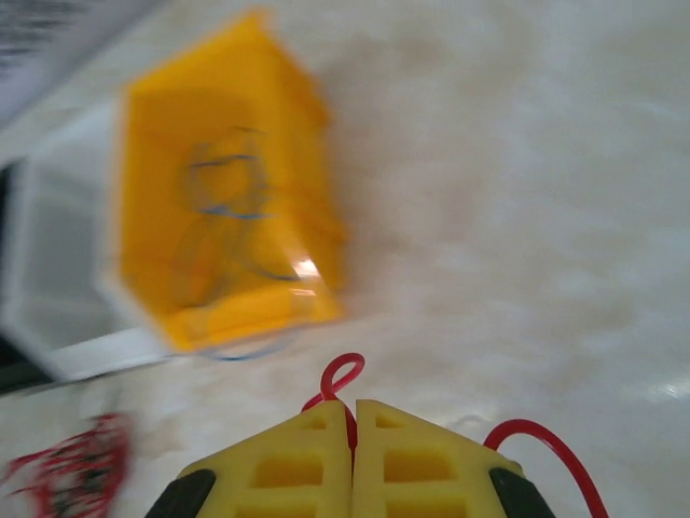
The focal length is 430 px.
The white bin near (56,315) lies at roughly 318 mm from the camera.
The yellow bin near (231,237) measures 130 mm across.
Straight-line distance, the white bin near (56,315) to the yellow bin near (231,237): 148 mm.
The yellow bin near (231,237) sits 310 mm from the camera.
